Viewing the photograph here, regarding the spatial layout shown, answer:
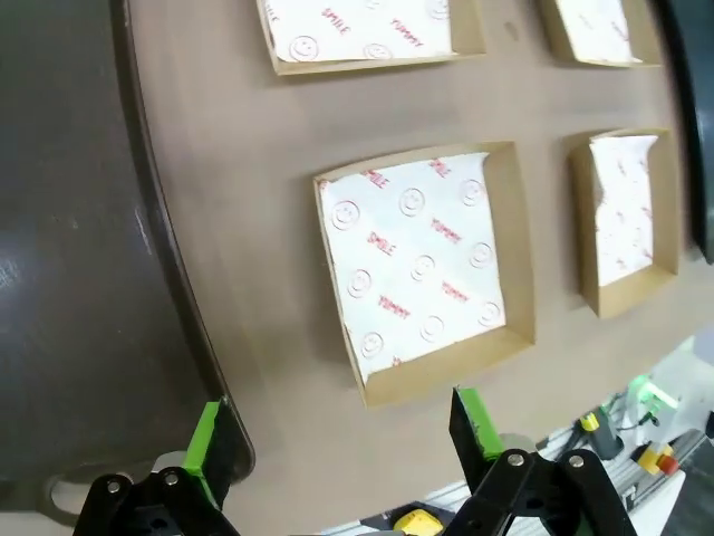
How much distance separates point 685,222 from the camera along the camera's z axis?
0.343m

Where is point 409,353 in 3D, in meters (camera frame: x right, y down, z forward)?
(0.042, 0.053, 0.274)

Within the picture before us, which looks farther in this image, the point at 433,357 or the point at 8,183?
the point at 433,357

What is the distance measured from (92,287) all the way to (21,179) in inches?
3.28

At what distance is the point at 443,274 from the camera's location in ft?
0.881

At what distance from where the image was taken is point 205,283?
232 millimetres

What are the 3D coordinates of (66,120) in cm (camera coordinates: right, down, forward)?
(-16.6, -9.2, 18.4)

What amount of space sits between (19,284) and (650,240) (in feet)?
1.734

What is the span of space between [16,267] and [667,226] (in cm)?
54.0

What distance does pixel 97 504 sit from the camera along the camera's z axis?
2.92 inches

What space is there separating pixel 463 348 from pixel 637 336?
0.239 metres

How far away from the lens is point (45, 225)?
7.58 inches

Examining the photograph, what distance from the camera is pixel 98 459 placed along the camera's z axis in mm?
231

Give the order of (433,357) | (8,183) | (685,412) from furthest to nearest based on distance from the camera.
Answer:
(685,412), (433,357), (8,183)

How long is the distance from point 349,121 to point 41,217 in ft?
0.650

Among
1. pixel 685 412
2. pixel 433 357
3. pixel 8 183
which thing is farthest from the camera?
pixel 685 412

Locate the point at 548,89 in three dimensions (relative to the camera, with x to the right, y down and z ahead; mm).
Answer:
(154, -145, 266)

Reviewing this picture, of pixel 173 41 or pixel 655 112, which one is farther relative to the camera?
pixel 655 112

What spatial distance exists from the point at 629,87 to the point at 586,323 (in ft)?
0.755

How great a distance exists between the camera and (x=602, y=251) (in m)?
0.310

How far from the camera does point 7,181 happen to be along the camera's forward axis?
180 mm

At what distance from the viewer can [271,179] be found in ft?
0.753

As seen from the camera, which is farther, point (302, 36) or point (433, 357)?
point (433, 357)
